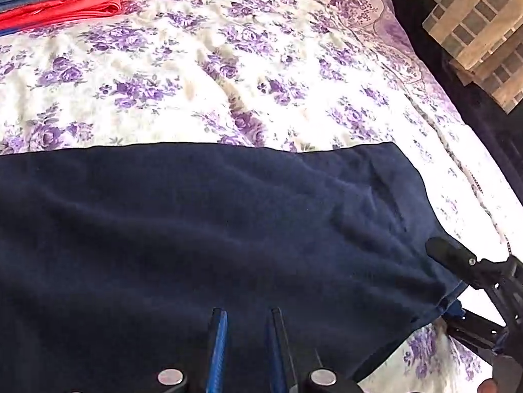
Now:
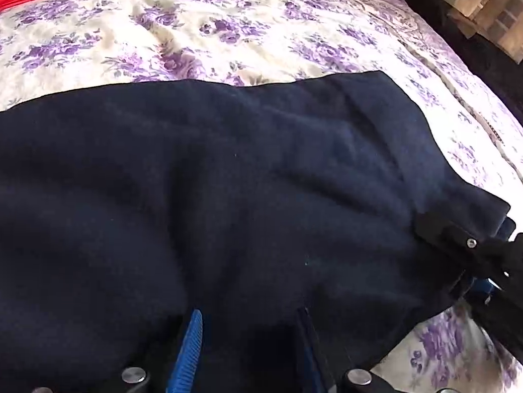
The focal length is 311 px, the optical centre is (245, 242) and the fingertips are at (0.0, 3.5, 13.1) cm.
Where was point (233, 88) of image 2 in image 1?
[292, 154]
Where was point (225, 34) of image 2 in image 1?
[278, 95]
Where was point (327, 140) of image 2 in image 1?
[358, 199]
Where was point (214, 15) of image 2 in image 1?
[268, 73]
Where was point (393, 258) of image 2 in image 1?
[394, 288]
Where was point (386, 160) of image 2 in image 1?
[395, 216]
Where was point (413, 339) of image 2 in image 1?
[405, 344]
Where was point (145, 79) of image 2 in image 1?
[230, 140]
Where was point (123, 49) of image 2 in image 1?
[204, 103]
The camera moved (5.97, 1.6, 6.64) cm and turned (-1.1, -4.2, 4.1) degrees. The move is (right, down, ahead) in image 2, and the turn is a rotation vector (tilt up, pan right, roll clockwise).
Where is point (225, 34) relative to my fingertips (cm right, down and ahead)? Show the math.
In image 1: (278, 95)
Lens distortion: too large to triangulate
Depth by eye ≈ 21.2 cm
Right of the camera ≈ -1.6 cm
Down from the camera ≈ -17.0 cm
From the fingertips = (right, down, depth) − fingertips = (-1.6, -17.0, 21.2) − (0.0, 3.5, 13.1) = (-1.6, -20.5, 8.1) cm
If I closed now, would that point be between the fingertips? no
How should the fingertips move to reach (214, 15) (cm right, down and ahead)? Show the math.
In image 1: (268, 73)
Lens distortion: too large to triangulate
Depth by eye ≈ 22.5 cm
Right of the camera ≈ -2.8 cm
Down from the camera ≈ -20.5 cm
From the fingertips = (right, down, depth) − fingertips = (-2.8, -20.5, 22.5) − (0.0, 3.5, 13.1) = (-2.8, -24.0, 9.4) cm
If I closed now, would that point be between the fingertips? no
